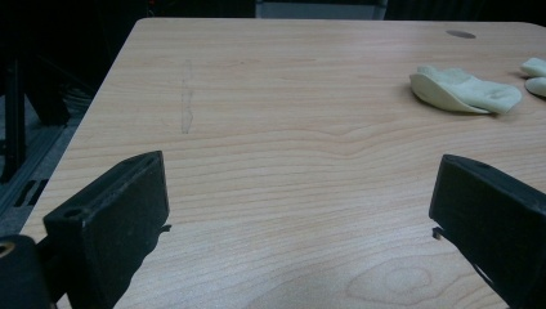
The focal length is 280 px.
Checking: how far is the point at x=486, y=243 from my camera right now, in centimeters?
7.1 centimeters or so.
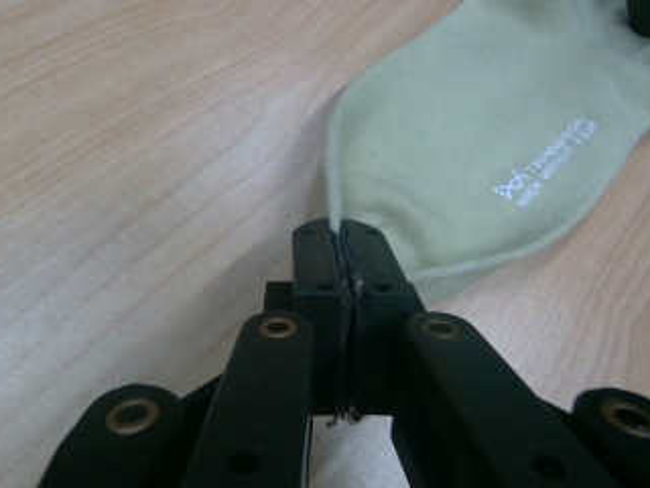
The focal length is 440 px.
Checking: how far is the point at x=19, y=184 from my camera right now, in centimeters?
10.7 centimeters or so.
